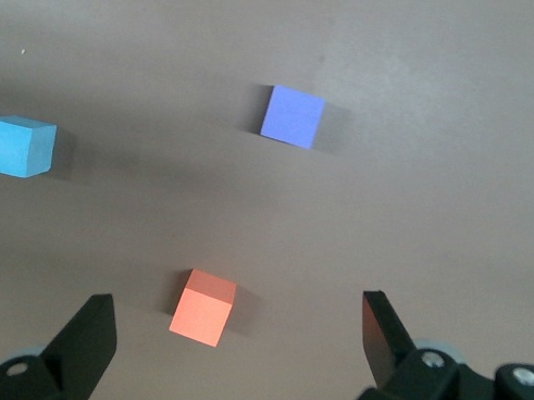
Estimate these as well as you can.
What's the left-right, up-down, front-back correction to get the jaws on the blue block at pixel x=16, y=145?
27.6 cm left, 2.5 cm up, 32.8 cm forward
